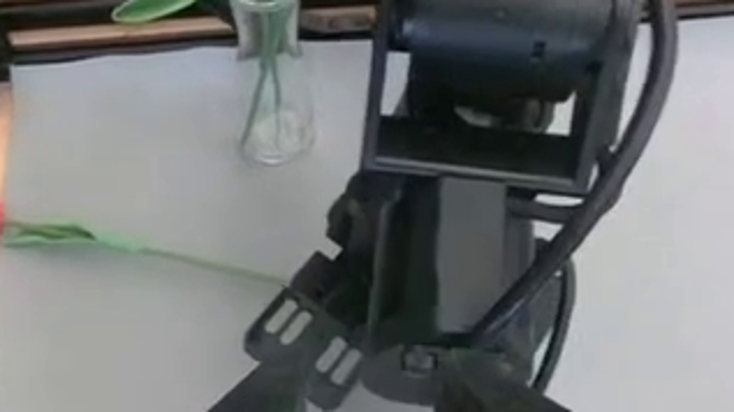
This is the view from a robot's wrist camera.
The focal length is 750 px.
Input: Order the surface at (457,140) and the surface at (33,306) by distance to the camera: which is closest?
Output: the surface at (457,140)
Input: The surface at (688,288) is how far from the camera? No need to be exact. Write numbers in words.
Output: forty-nine centimetres
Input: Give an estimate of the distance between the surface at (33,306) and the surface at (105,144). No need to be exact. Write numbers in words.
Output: thirteen centimetres
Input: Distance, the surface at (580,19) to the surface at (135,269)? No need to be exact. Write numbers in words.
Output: thirty-five centimetres
